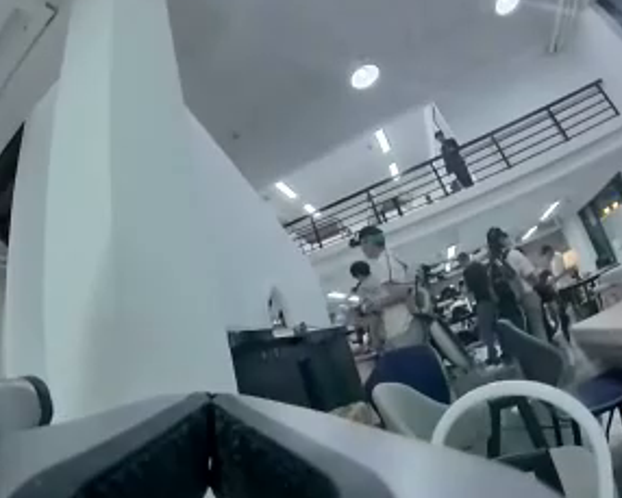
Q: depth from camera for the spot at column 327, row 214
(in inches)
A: 259.5 inches
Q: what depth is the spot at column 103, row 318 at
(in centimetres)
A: 36.3 centimetres
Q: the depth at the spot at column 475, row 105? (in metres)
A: 5.809 metres
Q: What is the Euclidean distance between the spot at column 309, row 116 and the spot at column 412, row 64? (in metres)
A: 1.995 metres
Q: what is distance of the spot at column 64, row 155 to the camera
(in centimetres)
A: 49.6 centimetres
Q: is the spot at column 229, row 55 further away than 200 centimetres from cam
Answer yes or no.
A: Yes
